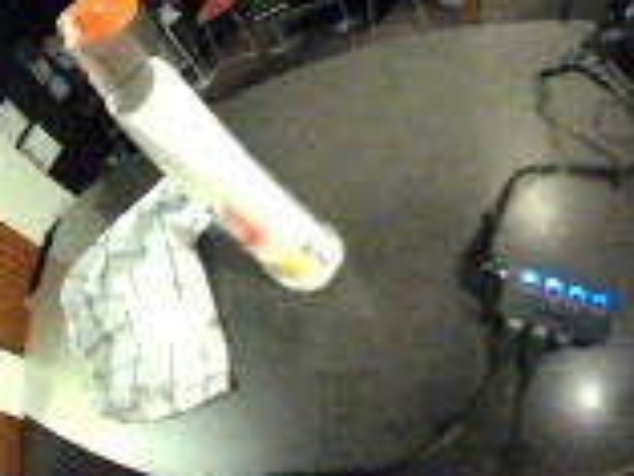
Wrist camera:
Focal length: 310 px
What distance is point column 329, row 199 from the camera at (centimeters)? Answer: Depth: 36.3 centimeters.
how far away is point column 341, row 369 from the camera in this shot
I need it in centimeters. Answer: Its depth is about 26.3 centimeters.
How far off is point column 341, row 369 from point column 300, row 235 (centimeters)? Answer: About 12.6 centimeters.
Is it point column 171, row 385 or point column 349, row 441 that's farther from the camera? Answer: Point column 171, row 385 sits farther back.
